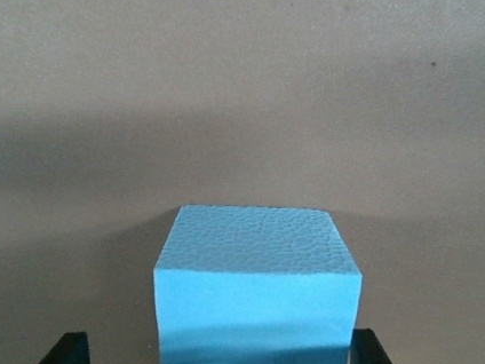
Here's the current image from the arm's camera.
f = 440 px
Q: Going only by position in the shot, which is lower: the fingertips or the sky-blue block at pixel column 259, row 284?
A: the fingertips
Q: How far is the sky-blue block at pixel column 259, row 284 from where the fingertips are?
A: about 0.053 meters
